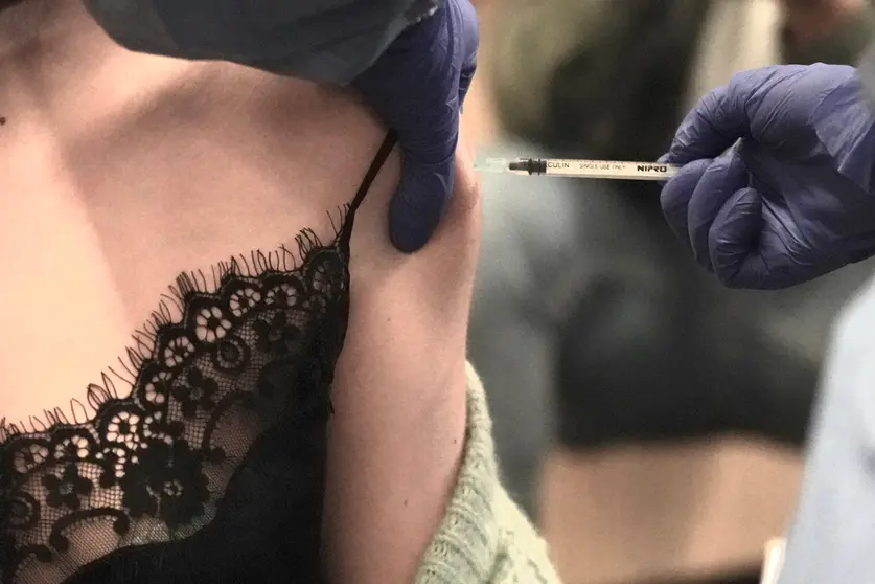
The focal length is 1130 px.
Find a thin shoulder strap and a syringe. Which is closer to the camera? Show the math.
Thin shoulder strap: at (366, 186), depth ~ 37.2 cm
Syringe: at (581, 169), depth ~ 47.4 cm
Depths: 37.2 < 47.4
Answer: thin shoulder strap
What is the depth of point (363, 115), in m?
0.369
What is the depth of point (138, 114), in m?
0.363
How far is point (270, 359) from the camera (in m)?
0.353
